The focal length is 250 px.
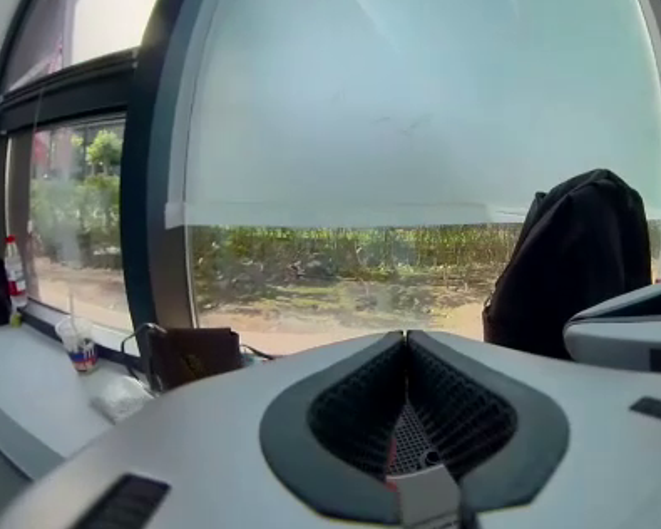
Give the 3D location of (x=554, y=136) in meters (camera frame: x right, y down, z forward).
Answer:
(0.556, -0.307, 0.417)

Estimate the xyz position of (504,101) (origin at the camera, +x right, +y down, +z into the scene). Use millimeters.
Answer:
(393, -374, 412)

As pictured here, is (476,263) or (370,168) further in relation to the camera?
(476,263)

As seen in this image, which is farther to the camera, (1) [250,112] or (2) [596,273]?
(1) [250,112]

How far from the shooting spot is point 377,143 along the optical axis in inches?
18.44

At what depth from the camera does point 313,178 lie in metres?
0.50

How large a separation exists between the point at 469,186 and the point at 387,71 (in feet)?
1.03

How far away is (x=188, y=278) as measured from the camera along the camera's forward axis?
583 mm

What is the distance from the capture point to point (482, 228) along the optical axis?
1.650 ft

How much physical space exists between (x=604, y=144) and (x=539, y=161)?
0.971 feet

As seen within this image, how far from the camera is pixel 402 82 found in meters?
0.43

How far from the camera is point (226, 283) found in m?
0.59

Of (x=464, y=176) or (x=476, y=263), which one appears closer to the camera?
(x=464, y=176)

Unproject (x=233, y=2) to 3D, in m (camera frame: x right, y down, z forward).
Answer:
(-0.286, -0.596, 0.419)

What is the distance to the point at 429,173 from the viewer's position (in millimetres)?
472

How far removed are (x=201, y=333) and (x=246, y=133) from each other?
0.39 m

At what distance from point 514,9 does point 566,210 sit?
62.1 cm

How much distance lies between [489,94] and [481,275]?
0.44 meters

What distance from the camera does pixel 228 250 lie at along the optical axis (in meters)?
0.57

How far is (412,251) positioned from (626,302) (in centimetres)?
44.8

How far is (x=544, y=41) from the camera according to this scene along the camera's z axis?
34.5 centimetres
